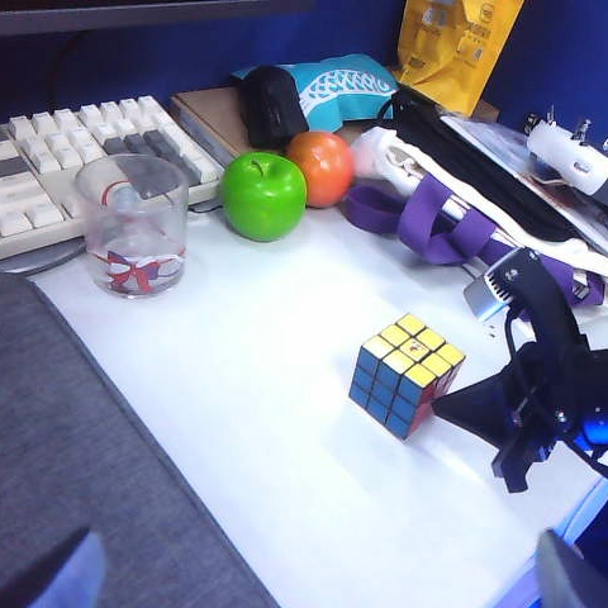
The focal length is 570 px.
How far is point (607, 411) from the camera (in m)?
0.33
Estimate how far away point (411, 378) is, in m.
0.40
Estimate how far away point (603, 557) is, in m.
0.91
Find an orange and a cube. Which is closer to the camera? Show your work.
Orange: at (323, 167), depth ≈ 56.8 cm
Cube: at (405, 374), depth ≈ 39.8 cm
Comparison: 39.8 < 56.8
Answer: cube
